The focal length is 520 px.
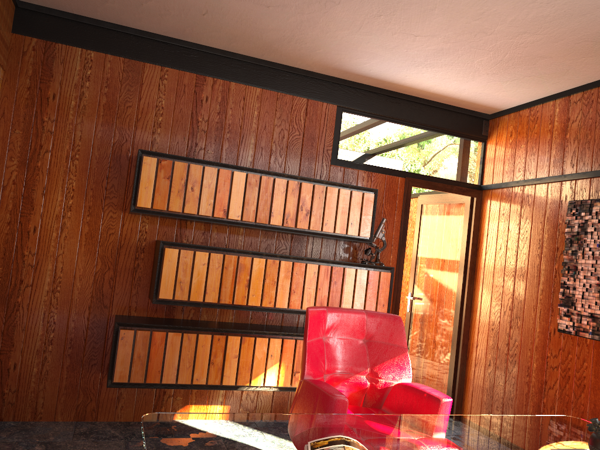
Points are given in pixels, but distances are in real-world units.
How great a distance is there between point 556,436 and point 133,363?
2.29 metres

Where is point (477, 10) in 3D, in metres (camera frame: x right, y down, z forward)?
(0.92, -1.11, 2.70)

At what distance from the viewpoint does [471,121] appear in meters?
4.36

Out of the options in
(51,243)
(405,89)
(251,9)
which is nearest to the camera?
(251,9)

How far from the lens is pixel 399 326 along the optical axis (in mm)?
2754

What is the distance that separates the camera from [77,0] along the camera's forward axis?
10.2ft

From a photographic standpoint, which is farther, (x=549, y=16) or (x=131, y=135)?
(x=131, y=135)

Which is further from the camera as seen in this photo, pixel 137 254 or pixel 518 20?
pixel 137 254

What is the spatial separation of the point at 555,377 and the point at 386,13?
2.56 meters

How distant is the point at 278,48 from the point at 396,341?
207 centimetres

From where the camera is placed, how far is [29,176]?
3237 mm

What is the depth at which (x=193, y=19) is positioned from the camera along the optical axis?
10.5 feet

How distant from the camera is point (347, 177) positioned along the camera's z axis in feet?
13.0

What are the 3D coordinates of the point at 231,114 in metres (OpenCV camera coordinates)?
(-0.49, -0.78, 3.67)

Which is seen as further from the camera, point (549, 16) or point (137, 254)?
point (137, 254)

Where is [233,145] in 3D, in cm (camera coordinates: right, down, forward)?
(-47, -56, 368)

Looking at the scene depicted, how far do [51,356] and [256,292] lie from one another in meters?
1.34

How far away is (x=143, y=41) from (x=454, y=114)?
2.49m

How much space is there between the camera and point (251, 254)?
3.41 m

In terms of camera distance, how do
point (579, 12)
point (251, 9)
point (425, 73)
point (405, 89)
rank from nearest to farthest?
point (579, 12) < point (251, 9) < point (425, 73) < point (405, 89)

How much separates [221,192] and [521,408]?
2.59 m

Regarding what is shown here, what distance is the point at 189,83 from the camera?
11.7 feet

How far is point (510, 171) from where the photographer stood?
13.5ft
